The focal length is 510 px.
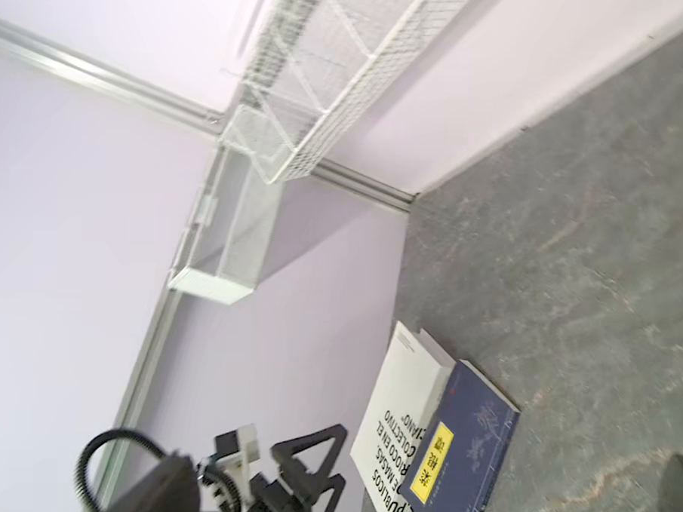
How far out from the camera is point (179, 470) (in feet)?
0.376

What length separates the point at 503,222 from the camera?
0.715m

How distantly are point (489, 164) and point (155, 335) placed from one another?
57.7cm

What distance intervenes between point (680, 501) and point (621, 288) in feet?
1.543

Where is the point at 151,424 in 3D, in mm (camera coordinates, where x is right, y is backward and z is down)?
(-271, -848, 226)

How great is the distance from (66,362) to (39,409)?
0.199ft

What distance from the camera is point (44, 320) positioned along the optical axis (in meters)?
0.823

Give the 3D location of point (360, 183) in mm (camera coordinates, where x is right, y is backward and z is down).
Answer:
(46, -1049, -144)

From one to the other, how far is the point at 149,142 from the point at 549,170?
0.663m

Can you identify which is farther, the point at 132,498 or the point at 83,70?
the point at 83,70

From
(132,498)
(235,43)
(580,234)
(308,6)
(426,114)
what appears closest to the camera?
(132,498)

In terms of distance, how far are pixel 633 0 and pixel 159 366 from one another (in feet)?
2.693

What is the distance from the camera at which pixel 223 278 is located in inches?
30.25

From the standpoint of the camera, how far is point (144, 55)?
2.694ft

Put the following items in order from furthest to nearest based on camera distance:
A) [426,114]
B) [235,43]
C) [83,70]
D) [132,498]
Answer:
1. [83,70]
2. [426,114]
3. [235,43]
4. [132,498]

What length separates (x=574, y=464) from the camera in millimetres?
497

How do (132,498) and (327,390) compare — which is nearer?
(132,498)

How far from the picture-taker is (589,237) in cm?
54.8

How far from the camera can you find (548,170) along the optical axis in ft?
2.129

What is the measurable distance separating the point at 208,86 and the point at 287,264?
1.056ft

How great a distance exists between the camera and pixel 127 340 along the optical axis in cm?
84.7

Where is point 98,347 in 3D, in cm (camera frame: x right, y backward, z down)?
(-34.3, -83.4, 11.8)

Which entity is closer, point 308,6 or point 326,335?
point 308,6
